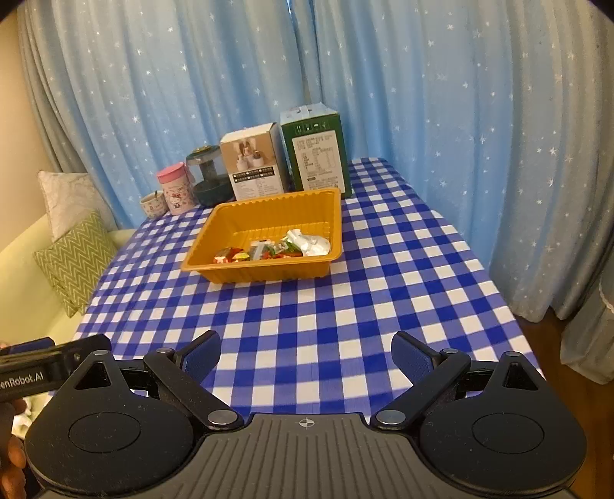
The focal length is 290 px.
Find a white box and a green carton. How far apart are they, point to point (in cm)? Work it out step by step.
White box: at (255, 167), depth ~ 68.8 cm
Green carton: at (317, 154), depth ~ 59.1 cm
Difference in the image plane ~ 15.1 cm
Depth difference = 68.8 - 59.1 = 9.7 cm
Straight-line distance = sqrt(difference in the image plane**2 + depth difference**2) = sqrt(15.1**2 + 9.7**2) = 17.9 cm
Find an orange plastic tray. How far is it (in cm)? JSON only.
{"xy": [230, 215], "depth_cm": 60.8}
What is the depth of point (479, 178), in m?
0.850
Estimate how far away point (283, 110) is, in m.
0.761
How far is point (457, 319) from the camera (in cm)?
34.7
